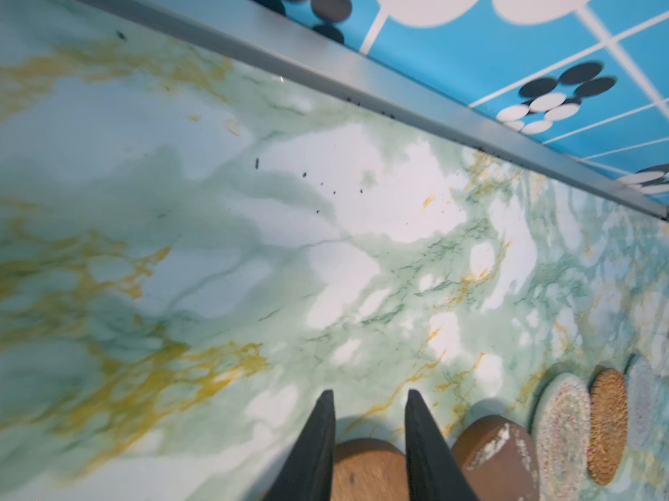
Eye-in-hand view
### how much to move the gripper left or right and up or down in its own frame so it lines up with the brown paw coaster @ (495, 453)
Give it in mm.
80 to the right, then 108 down

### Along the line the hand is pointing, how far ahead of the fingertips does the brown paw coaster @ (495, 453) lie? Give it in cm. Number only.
4.5

